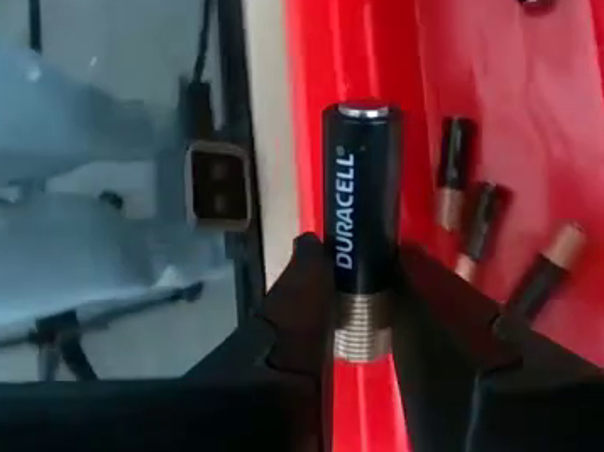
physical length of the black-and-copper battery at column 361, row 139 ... 4.5 cm
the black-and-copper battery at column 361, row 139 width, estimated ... 1.2 cm
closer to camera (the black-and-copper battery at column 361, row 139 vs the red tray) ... the black-and-copper battery
